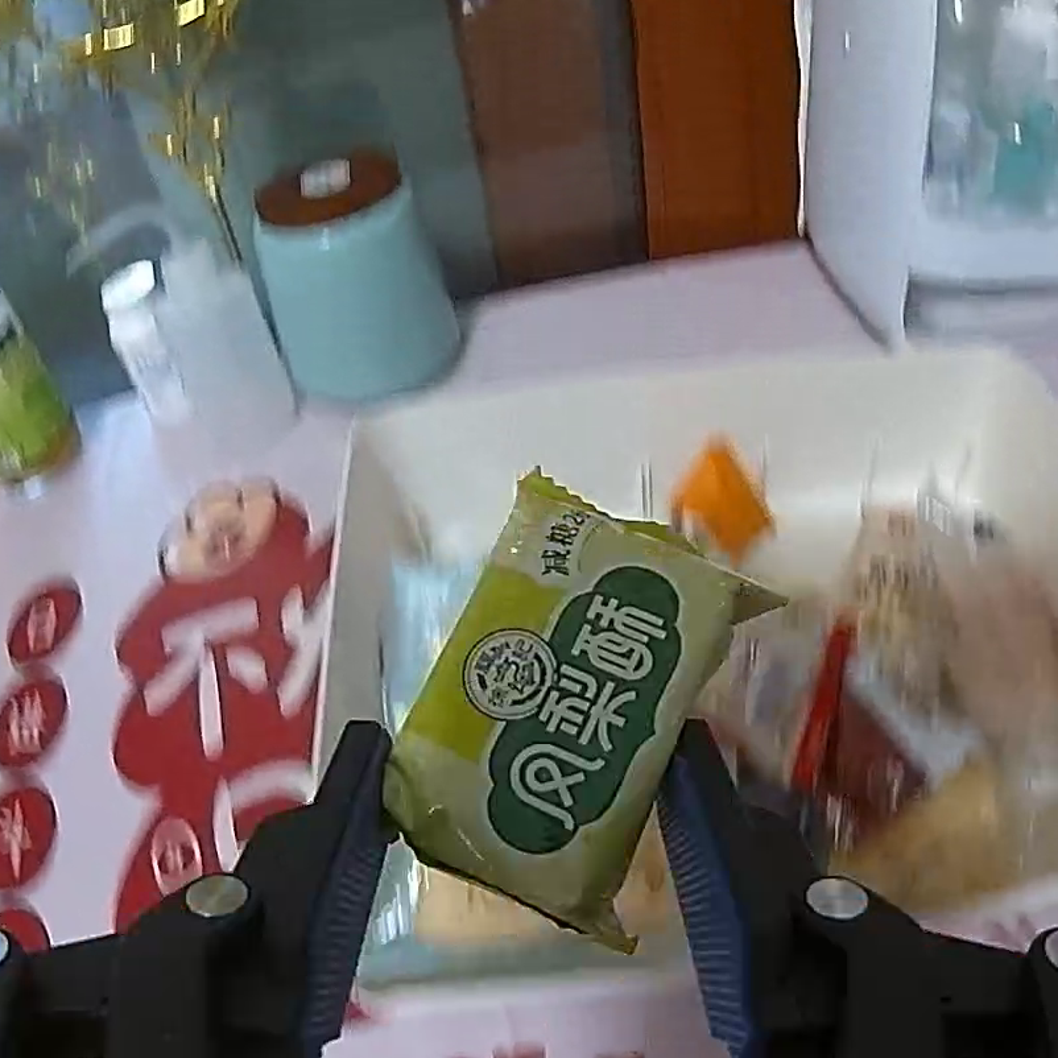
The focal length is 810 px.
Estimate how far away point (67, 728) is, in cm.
36.2
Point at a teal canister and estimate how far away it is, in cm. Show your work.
Location: (360, 310)
Edge pixels: (269, 307), (433, 252)
Apparent size = sqrt((433 - 269)**2 + (307 - 252)**2) = 173 px
Actual size ~ 9.9 cm
Distance = focal length * actual size / apparent size = 810 * 9.9 / 173 = 46.4 cm
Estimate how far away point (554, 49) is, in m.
0.465
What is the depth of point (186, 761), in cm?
34.4
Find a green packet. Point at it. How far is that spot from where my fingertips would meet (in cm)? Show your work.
Where the fingertips would meet: pixel (510, 751), depth ~ 13.1 cm
Green packet: pixel (536, 739), depth ~ 10.7 cm
Forward = object depth - fingertip depth = 10.7 - 13.1 = -2.4 cm
Right of the fingertips ~ 0.3 cm
Down from the fingertips ~ -0.8 cm
Total distance = sqrt(forward**2 + right**2 + down**2) = sqrt((-2.4)**2 + 0.3**2 + (-0.8)**2) = 2.5 cm
